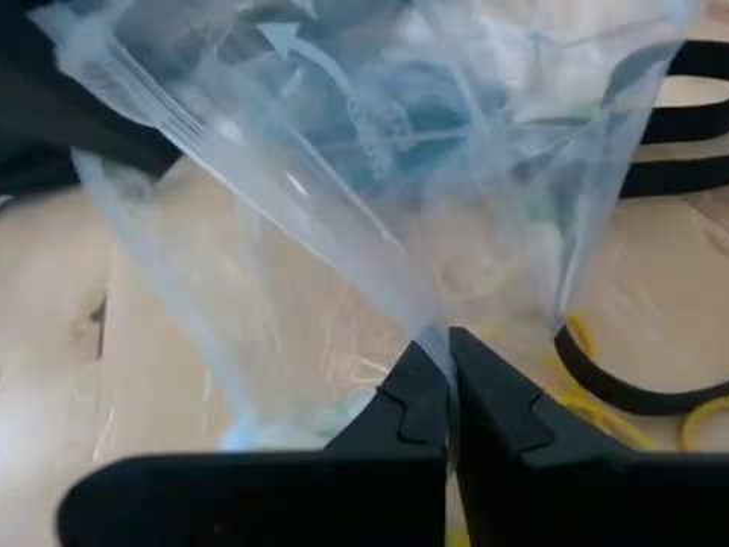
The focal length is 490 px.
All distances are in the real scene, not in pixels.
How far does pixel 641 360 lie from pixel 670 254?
43 millimetres

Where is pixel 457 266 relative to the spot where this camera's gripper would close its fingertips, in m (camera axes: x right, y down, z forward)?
(0.014, -0.021, 0.071)

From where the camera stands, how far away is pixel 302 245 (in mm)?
215

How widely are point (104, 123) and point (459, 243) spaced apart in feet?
0.411

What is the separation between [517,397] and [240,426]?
0.113 meters

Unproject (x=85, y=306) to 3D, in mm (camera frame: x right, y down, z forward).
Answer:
(-122, 14, 227)

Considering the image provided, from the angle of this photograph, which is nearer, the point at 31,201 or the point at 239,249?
the point at 239,249

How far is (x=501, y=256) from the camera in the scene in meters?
0.175

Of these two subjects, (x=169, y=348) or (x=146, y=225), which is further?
(x=146, y=225)

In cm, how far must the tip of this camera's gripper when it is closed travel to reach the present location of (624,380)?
5.6

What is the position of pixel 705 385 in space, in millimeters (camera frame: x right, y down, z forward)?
(89, 29, 121)

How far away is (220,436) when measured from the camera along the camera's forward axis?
159 mm

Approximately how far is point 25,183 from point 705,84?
1.202ft

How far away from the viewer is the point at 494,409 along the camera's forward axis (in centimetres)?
6.9

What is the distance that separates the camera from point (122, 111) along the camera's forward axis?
0.322ft

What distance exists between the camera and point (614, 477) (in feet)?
0.129

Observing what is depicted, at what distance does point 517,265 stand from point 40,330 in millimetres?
203

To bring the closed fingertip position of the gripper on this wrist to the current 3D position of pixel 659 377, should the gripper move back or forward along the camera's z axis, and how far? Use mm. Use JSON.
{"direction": "forward", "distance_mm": 19}

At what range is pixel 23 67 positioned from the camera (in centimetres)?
8.6

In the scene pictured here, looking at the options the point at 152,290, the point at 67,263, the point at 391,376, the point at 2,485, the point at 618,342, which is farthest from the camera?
the point at 67,263

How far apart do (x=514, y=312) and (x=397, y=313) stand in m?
0.041

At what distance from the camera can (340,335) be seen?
176mm

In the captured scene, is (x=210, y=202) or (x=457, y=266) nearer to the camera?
(x=457, y=266)

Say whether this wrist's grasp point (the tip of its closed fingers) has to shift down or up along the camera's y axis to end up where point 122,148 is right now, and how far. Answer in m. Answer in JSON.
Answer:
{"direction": "up", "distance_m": 0.043}

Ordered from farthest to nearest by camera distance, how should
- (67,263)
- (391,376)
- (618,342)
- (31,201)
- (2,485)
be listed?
(31,201) → (67,263) → (2,485) → (618,342) → (391,376)

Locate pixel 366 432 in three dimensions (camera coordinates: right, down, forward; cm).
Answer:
(0.0, 2.0, 6.3)

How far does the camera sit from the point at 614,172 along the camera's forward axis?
0.595 feet
